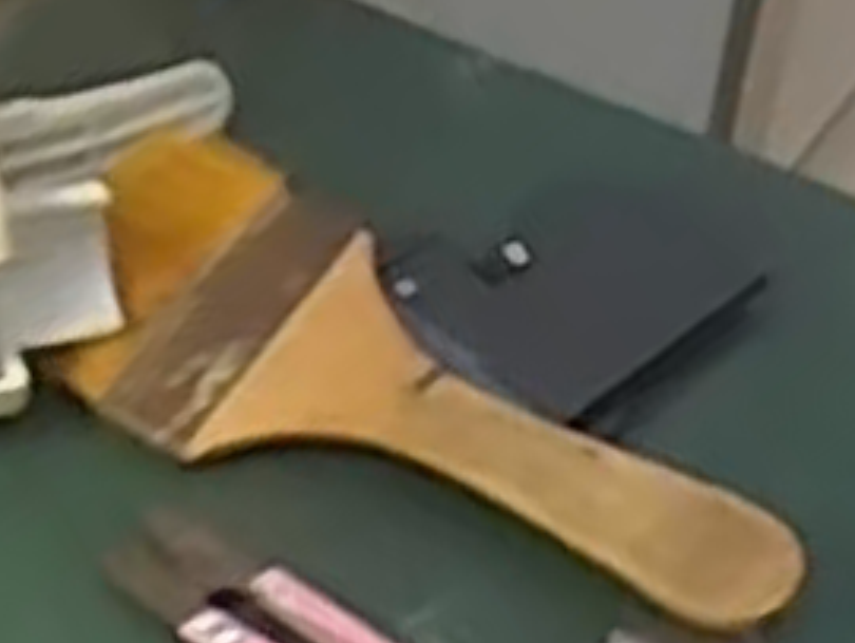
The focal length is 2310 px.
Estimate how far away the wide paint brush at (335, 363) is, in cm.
44.1
